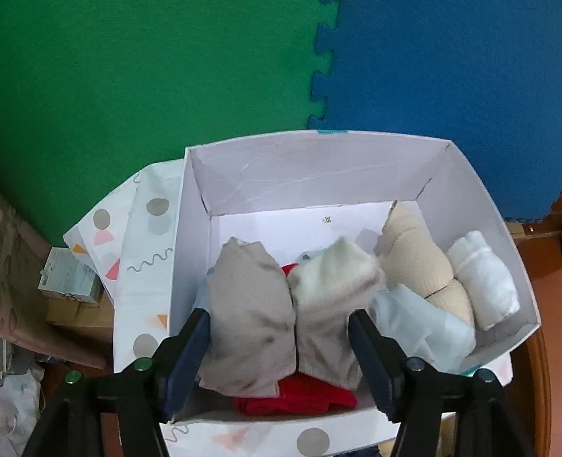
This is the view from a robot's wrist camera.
Give the pixel coordinates of the red cloth. -> (x=296, y=398)
The spot at pixel (x=216, y=348) and the spot at pixel (x=321, y=248): how much farther off is the second one in cm? Digits only. -> 19.0
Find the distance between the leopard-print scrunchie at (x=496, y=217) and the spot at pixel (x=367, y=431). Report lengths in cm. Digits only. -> can't see any leopard-print scrunchie
